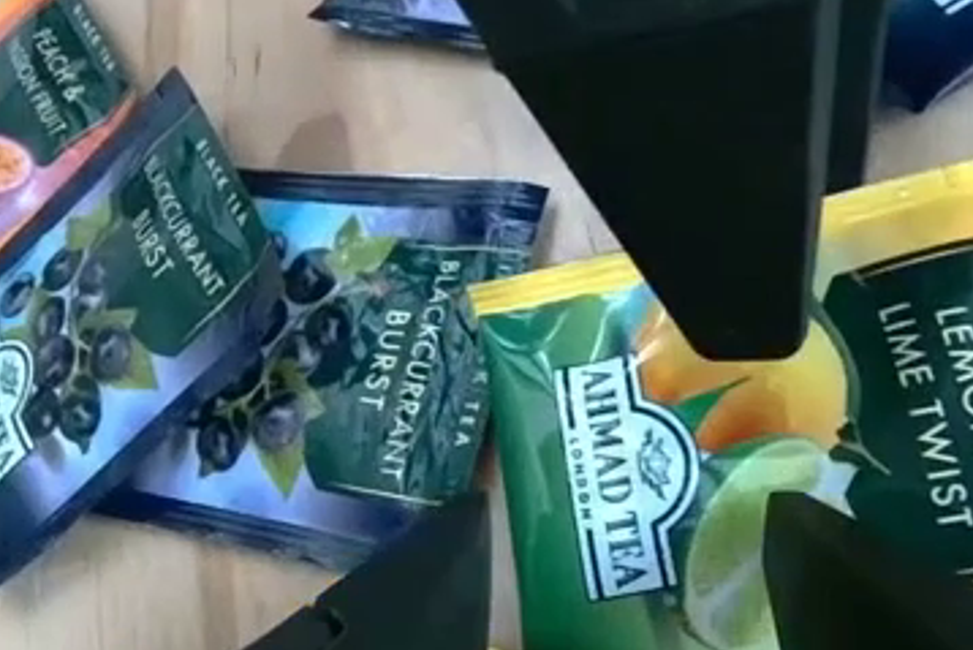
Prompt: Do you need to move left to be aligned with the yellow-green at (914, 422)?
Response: No

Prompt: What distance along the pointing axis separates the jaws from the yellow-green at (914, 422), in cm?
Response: 1.1 centimeters or so.

